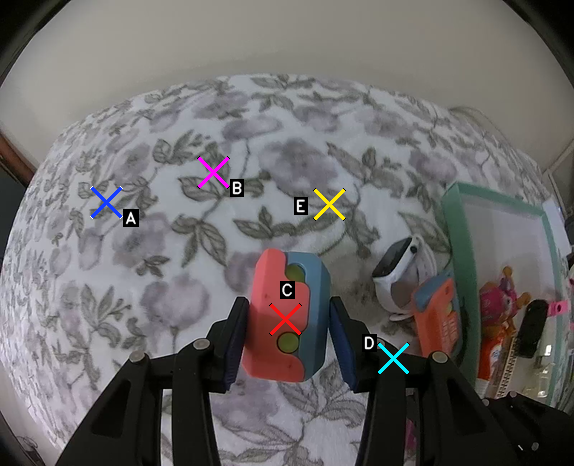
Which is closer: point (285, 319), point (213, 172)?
Point (285, 319).
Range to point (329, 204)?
0.182m.
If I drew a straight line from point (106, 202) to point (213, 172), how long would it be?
0.148m.
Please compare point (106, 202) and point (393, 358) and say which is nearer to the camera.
Point (393, 358).
